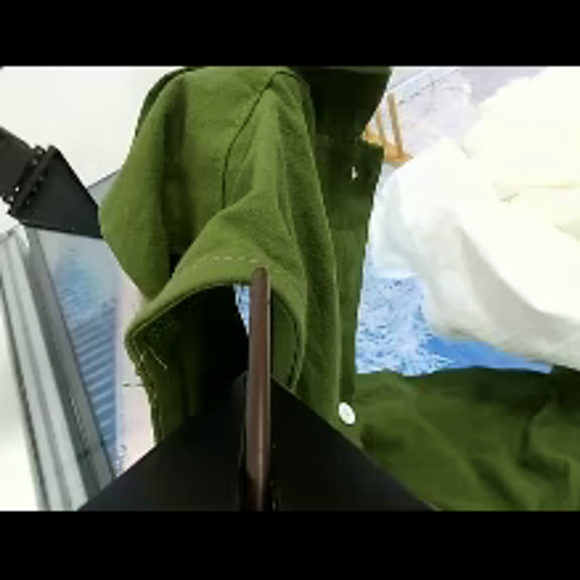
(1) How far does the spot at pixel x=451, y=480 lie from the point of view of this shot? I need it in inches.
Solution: The spot at pixel x=451, y=480 is at a depth of 18.3 in.
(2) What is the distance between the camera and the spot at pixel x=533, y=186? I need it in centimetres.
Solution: In this image, the depth of the spot at pixel x=533, y=186 is roughly 53.5 cm.
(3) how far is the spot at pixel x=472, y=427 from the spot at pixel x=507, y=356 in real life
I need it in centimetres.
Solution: The spot at pixel x=472, y=427 lies at a distance from the spot at pixel x=507, y=356 of about 7.8 cm.
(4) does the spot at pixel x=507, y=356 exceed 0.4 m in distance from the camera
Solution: yes
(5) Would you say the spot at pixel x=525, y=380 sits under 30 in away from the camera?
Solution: yes
